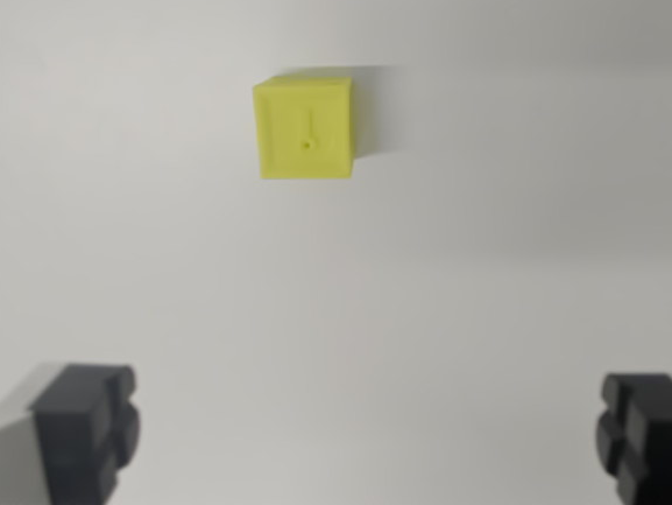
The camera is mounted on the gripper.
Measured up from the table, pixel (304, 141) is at 4.9 centimetres.
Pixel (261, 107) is 5.1 centimetres above the table.
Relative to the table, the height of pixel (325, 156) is 5.0 centimetres.
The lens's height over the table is 38.9 centimetres.
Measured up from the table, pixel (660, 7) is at 0.0 centimetres.
